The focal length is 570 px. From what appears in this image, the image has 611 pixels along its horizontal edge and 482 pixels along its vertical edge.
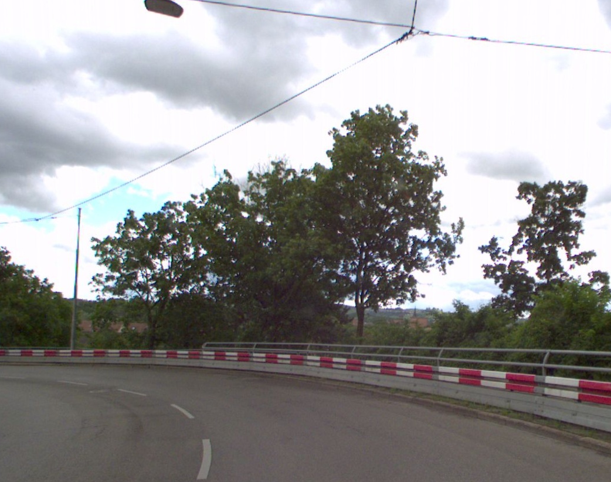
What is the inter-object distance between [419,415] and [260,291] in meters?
18.9

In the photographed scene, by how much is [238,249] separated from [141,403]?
15.5 m

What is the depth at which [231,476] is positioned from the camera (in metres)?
6.52

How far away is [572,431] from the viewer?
7.58m

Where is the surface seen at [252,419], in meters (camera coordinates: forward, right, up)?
(11.50, -1.08, -3.62)

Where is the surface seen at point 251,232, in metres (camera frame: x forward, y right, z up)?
(26.76, -2.34, 0.27)

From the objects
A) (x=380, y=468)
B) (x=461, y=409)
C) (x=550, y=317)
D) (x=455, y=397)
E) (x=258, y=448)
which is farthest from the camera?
(x=550, y=317)

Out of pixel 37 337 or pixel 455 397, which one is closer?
pixel 455 397

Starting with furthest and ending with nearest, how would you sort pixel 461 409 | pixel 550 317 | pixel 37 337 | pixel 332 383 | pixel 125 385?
pixel 37 337 → pixel 125 385 → pixel 332 383 → pixel 550 317 → pixel 461 409

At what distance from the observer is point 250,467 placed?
694 cm

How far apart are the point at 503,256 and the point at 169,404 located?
15907mm

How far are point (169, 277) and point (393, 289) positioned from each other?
13182mm

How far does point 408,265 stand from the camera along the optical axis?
2480 cm

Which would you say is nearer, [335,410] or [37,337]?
[335,410]

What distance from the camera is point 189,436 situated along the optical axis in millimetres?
9701

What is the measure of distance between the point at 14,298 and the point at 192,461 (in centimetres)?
4538

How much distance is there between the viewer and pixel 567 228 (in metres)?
23.3

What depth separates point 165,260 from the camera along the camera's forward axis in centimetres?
3266

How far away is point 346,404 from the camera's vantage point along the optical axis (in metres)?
13.2

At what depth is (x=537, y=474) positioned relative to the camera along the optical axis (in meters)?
5.67

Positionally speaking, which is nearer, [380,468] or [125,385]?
[380,468]

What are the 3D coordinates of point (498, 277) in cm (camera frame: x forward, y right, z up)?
(2492, 875, -158)

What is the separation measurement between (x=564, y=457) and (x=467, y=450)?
127cm
